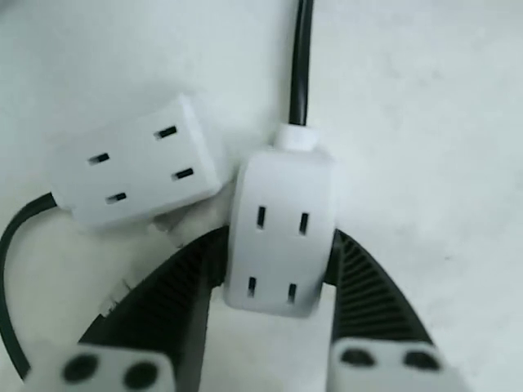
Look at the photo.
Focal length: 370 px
the white outlet block how wide 3.2 cm
I'd like the distance from the camera to the white outlet block. 11.2 cm
Check the length of the white outlet block. 6.0 cm
